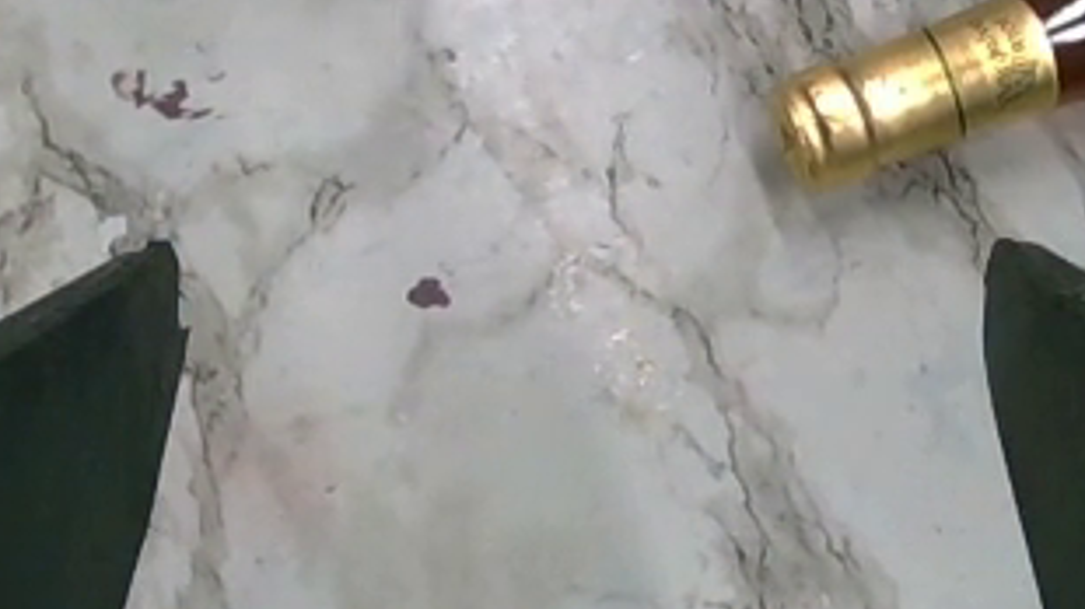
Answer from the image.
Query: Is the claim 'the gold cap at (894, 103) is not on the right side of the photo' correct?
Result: No.
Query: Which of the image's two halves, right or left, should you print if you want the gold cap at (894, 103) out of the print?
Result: Left.
